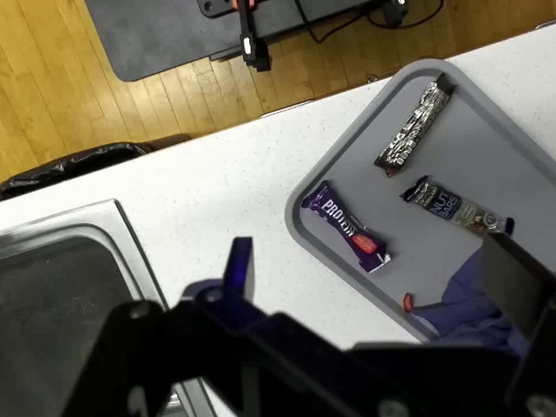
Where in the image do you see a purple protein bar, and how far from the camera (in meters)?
(348, 226), 0.567 meters

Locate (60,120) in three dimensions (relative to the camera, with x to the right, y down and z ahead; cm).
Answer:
(-73.5, -29.9, 144.6)

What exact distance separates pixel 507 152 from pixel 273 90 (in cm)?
93.1

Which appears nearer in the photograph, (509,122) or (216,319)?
(216,319)

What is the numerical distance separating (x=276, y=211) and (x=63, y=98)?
1150mm

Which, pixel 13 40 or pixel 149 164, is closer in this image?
pixel 149 164

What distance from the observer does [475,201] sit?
0.574 metres

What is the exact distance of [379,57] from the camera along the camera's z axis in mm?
1318

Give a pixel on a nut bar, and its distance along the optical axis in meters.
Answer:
[458,205], 0.560 meters

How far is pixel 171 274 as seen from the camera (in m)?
0.641

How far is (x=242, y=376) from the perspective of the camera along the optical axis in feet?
0.324

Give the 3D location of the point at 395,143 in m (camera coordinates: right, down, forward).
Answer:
(0.150, -0.083, 0.535)

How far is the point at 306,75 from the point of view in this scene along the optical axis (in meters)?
1.349

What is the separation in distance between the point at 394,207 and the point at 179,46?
367 mm

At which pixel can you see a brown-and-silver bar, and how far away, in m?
(416, 128), 0.523 m

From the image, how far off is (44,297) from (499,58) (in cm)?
74.0

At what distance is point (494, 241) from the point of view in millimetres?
146

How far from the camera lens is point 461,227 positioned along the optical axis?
58.0 cm

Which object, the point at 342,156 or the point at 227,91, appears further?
the point at 227,91

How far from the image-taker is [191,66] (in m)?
1.365
